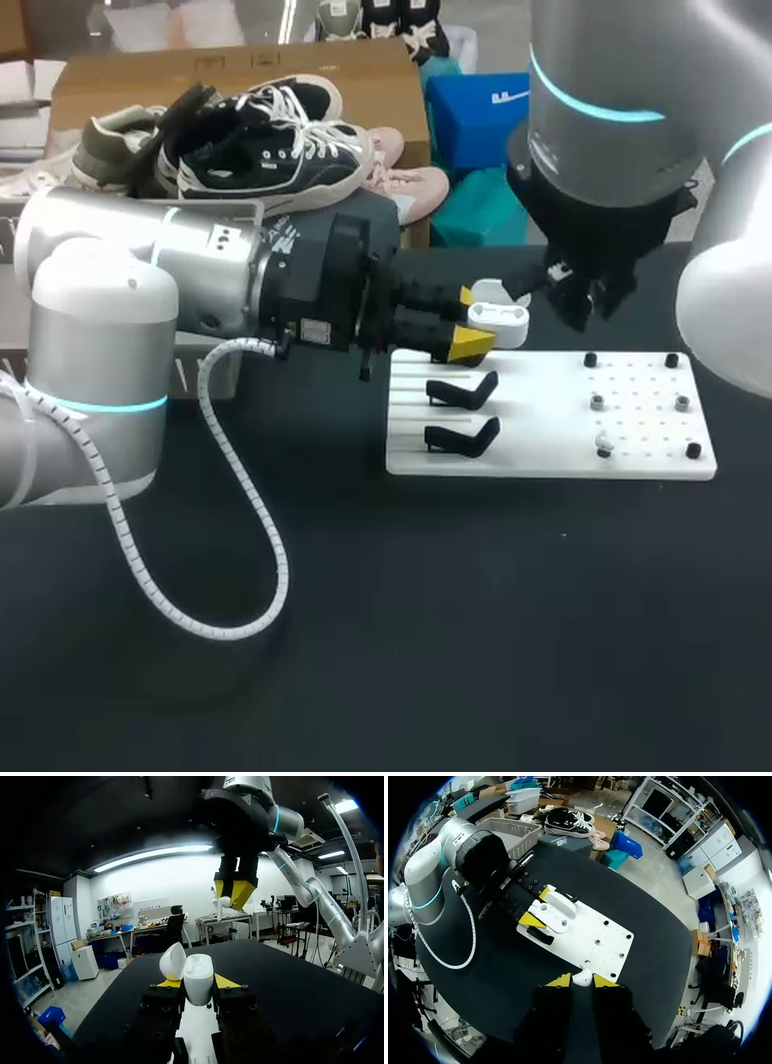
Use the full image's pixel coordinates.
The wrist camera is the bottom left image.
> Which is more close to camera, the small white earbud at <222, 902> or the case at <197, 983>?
the case
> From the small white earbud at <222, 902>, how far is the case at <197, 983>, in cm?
10.5cm
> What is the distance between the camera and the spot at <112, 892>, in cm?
274.0cm
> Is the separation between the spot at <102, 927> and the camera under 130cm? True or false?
false
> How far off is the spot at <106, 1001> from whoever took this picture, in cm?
24.8cm
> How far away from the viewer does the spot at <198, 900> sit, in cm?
306.3cm
